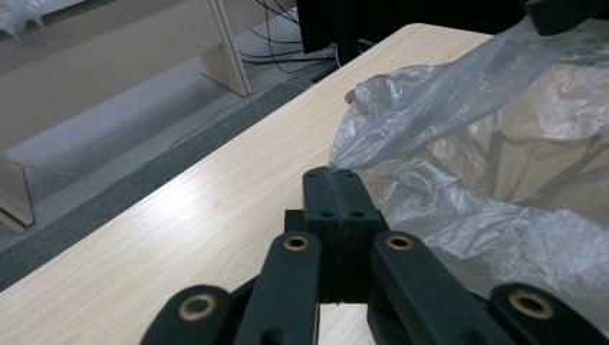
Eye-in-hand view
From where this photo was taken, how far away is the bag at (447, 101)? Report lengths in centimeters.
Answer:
14.8 cm, roughly.
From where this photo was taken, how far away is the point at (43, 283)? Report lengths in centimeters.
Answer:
31.9 cm, roughly.
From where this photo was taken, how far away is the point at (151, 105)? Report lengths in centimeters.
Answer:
190.4 cm, roughly.
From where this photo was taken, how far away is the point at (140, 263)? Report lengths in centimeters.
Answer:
31.6 cm, roughly.
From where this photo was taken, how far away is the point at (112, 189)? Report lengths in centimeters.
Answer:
141.3 cm, roughly.
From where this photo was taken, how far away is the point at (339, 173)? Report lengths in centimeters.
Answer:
11.7 cm, roughly.
